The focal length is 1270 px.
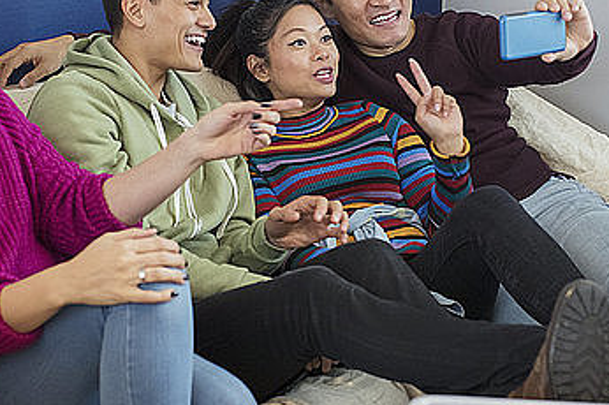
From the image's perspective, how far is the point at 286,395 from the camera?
1814mm

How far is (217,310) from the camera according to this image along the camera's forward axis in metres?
1.78

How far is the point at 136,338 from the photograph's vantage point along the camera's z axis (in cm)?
145

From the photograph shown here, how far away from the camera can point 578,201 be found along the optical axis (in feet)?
7.30

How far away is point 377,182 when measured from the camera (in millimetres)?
2191

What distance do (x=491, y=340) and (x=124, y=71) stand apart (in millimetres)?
749

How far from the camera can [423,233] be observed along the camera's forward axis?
2.16 m

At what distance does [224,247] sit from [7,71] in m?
0.52

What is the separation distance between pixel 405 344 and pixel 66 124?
63 cm

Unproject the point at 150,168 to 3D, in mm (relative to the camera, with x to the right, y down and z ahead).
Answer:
(-210, -47, 1728)

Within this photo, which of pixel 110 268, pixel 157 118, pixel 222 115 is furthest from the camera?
pixel 157 118

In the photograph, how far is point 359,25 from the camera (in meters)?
2.36

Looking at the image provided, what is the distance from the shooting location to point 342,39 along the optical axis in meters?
2.41

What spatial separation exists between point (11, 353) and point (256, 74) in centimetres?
89

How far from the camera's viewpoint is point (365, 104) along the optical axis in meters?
2.27

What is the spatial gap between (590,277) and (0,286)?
1.01 meters

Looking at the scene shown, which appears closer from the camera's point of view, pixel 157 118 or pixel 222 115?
pixel 222 115

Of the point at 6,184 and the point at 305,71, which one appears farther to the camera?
the point at 305,71

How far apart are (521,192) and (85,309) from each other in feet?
3.36

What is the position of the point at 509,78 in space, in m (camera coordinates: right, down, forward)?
(0.39, -0.23, 2.40)

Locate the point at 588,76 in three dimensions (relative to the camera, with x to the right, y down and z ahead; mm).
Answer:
(621, -275, 2779)

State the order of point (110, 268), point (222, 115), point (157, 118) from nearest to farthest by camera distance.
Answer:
point (110, 268)
point (222, 115)
point (157, 118)
